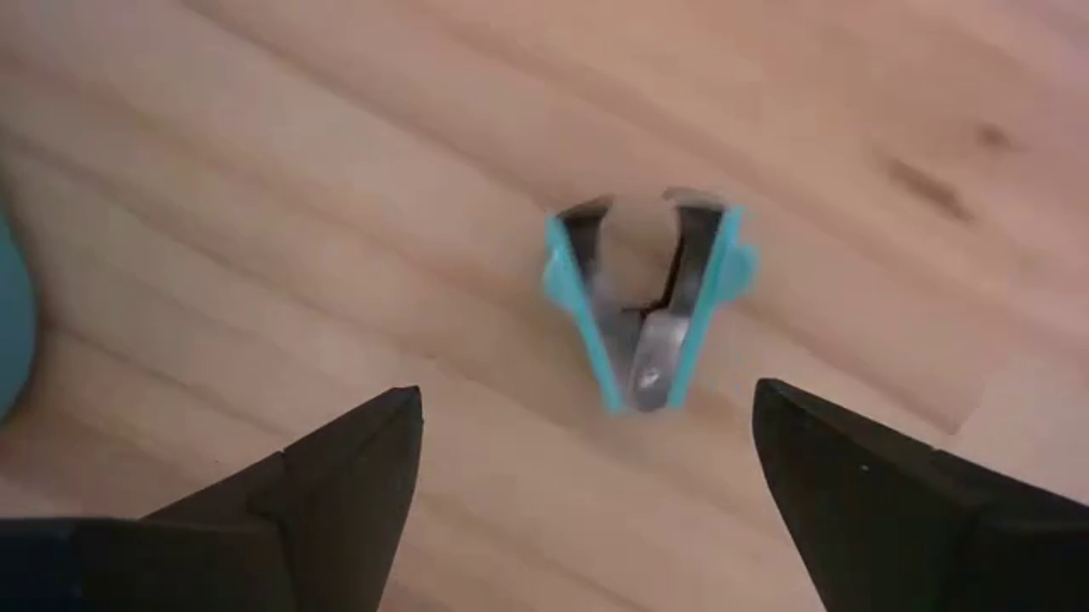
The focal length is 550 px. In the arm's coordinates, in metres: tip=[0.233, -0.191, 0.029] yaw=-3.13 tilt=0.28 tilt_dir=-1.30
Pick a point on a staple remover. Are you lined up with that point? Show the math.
Staple remover: at (650, 311)
Going straight down, the gripper lands at: (590, 372)
Error right in the image: about 0.014 m
Error up in the image: about 0.016 m
Image right, in the arm's axes = (cos(yaw), sin(yaw)) = (cos(-3.13), sin(-3.13)) = (-1.000, -0.012)
Image up, in the arm's axes = (-sin(yaw), cos(yaw)) = (0.012, -1.000)
Move = error right * image right + error up * image up = 0.014 * (-1.000, -0.012) + 0.016 * (0.012, -1.000) = (-0.014, -0.016) m
Goal = tip + move = (0.233, -0.191) + (-0.014, -0.016) = (0.219, -0.207) m
Distance to move = sqrt((-0.014)^2 + (-0.016)^2) = 0.021 m
Lined up (within 0.02 m)? 0.021 >= 0.02, so no
